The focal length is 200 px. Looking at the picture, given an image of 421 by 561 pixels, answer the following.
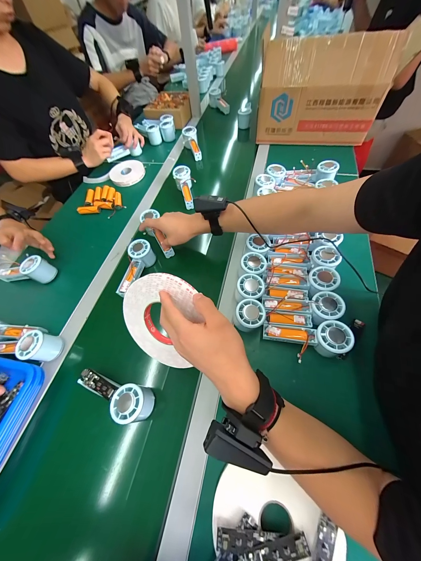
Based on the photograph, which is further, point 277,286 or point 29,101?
point 29,101

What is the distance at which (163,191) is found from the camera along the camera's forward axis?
0.707 metres

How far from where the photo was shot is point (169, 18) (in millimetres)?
1298

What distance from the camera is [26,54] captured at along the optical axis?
621 millimetres

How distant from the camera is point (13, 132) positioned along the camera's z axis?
0.660 meters

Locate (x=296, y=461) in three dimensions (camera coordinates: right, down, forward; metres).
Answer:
(0.099, 0.208, 0.232)

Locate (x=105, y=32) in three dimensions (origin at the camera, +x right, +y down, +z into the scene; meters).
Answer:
(-0.527, -1.240, 1.005)

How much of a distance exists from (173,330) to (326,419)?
29.7cm

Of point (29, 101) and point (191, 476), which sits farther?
point (29, 101)

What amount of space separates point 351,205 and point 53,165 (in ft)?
3.047

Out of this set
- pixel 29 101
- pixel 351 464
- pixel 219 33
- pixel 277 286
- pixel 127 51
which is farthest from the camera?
pixel 219 33

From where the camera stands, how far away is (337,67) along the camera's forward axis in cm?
58.7

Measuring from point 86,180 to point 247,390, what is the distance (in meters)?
0.915

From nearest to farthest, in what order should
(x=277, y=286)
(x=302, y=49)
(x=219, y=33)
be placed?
(x=277, y=286)
(x=302, y=49)
(x=219, y=33)

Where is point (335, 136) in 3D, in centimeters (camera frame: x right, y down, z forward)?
(45.0, -51.9, 72.3)

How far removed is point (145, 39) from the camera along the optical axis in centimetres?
113.1

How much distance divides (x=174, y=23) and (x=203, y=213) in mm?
1811

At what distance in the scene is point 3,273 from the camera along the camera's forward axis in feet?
1.826

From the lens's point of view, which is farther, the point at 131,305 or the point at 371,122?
the point at 371,122

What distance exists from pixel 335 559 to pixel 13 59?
1295mm

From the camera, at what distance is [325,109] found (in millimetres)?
664

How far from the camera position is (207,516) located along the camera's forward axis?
303 mm

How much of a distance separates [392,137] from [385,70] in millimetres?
1059
